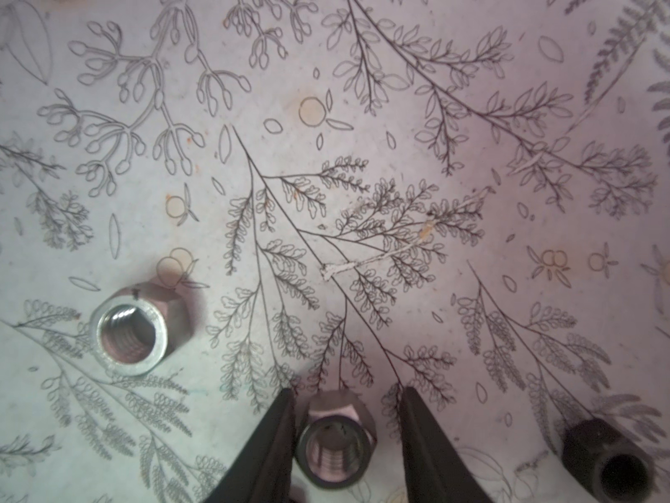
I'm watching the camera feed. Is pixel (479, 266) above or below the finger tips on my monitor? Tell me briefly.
In the shot, pixel (479, 266) is above the finger tips.

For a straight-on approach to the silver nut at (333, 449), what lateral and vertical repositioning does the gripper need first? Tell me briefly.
0.004 meters left and 0.012 meters down, roughly.

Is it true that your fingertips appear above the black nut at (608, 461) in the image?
Yes.

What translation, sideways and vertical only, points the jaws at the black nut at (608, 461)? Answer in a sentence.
I'd say 0.083 meters right and 0.010 meters down.

